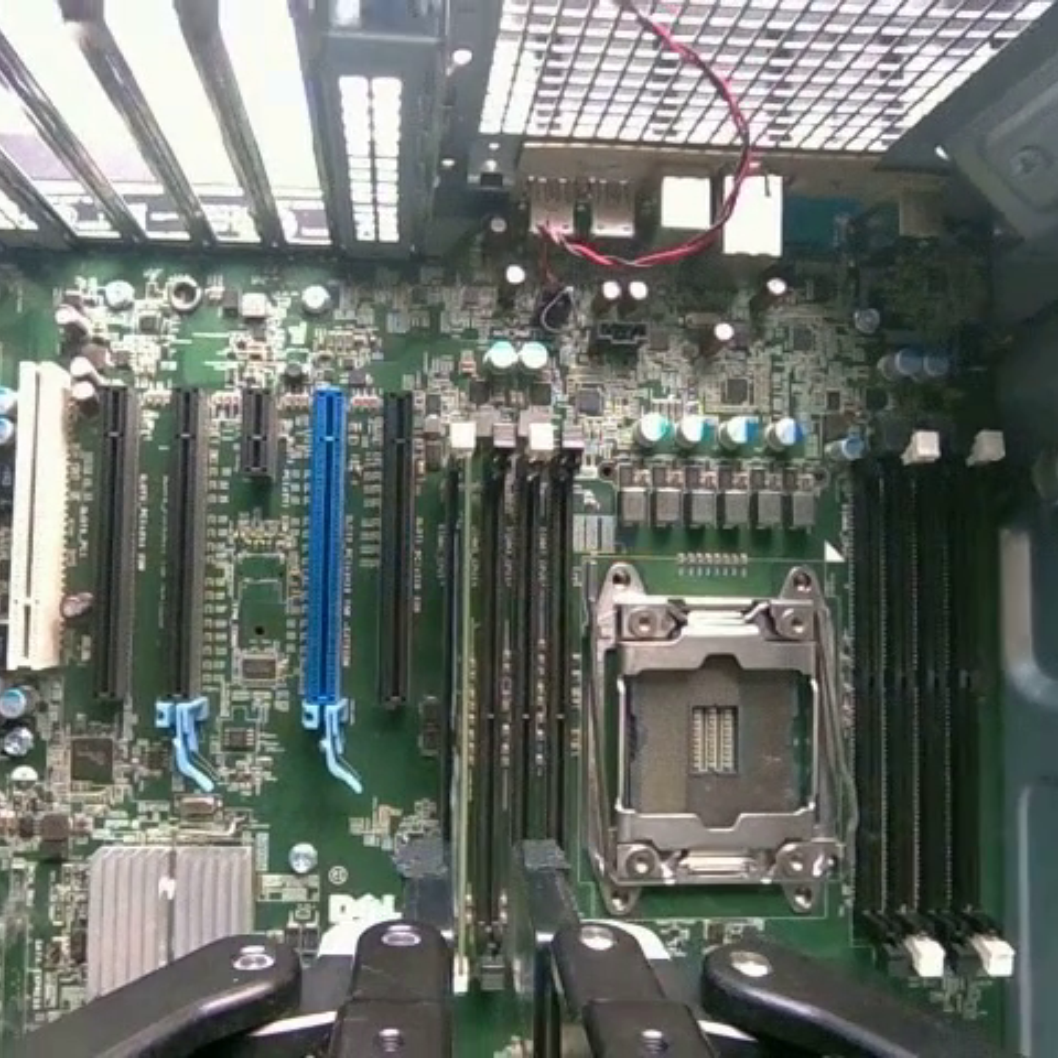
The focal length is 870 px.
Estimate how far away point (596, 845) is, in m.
0.256
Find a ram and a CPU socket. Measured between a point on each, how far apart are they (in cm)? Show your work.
Ram: at (463, 704), depth: about 23.8 cm
CPU socket: at (713, 741), depth: about 25.9 cm
Difference across the image: about 7.7 cm
Depth difference = 25.9 - 23.8 = 2.1 cm
Straight-line distance = sqrt(difference across the image^2 + depth difference^2) = sqrt(7.7^2 + 2.1^2) = 8.0 cm
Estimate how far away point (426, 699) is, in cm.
25.7
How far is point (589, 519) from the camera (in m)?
0.263
